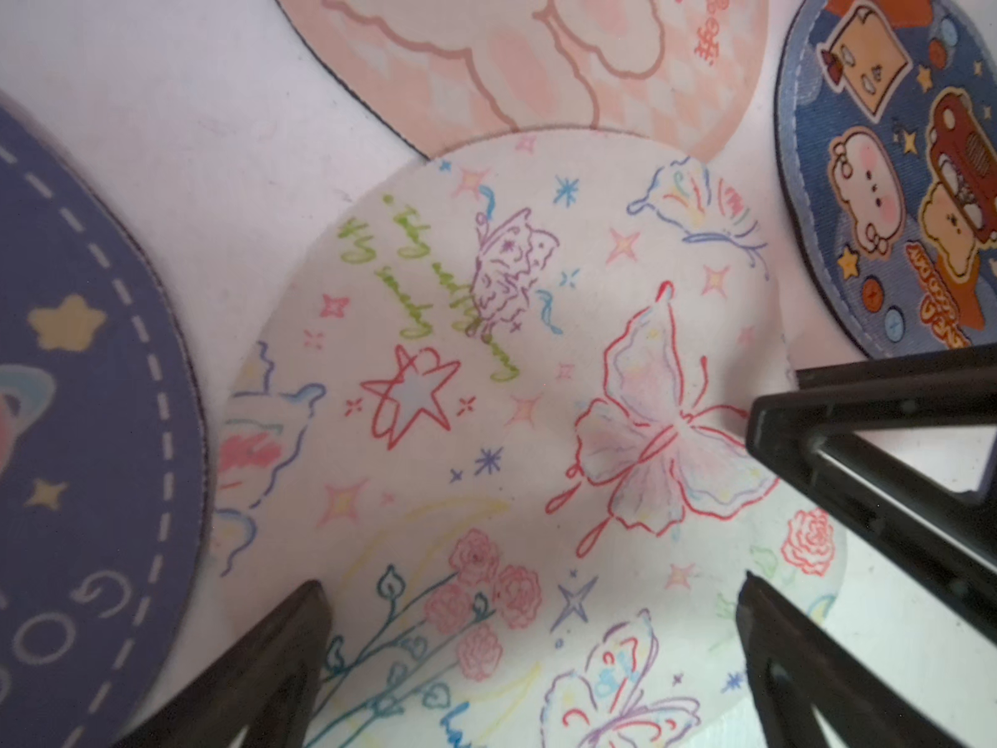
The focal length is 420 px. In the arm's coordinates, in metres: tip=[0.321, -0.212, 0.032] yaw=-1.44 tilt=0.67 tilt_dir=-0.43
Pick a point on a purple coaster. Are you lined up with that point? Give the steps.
Purple coaster: pixel (57, 388)
Going straight down, the gripper lands at: (500, 574)
Offset right in the image ≈ -0.094 m
Offset up in the image ≈ 0.046 m
Image right, in the arm's axes = (cos(yaw), sin(yaw)) = (cos(-1.44), sin(-1.44)) = (0.130, -0.991)
Image up, in the arm's axes = (-sin(yaw), cos(yaw)) = (0.991, 0.130)
Move = offset right · image right + offset up · image up = -0.094 · (0.130, -0.991) + 0.046 · (0.991, 0.130) = (0.033, 0.099) m
Goal = tip + move = (0.321, -0.212) + (0.033, 0.099) = (0.354, -0.113) m
Distance to move = √(0.033² + 0.099²) = 0.104 m
Lined up (within 0.02 m)? 0.104 ≥ 0.02, so no
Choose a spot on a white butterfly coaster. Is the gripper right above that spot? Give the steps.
White butterfly coaster: pixel (511, 388)
Going straight down, the gripper lands at: (500, 574)
Offset right in the image ≈ 0.002 m
Offset up in the image ≈ 0.046 m
Image right, in the arm's axes = (cos(yaw), sin(yaw)) = (cos(-1.44), sin(-1.44)) = (0.130, -0.991)
Image up, in the arm's axes = (-sin(yaw), cos(yaw)) = (0.991, 0.130)
Move = offset right · image right + offset up · image up = 0.002 · (0.130, -0.991) + 0.046 · (0.991, 0.130) = (0.046, 0.004) m
Goal = tip + move = (0.321, -0.212) + (0.046, 0.004) = (0.367, -0.208) m
Distance to move = √(0.046² + 0.004²) = 0.046 m
Lined up (within 0.02 m)? 0.046 ≥ 0.02, so no
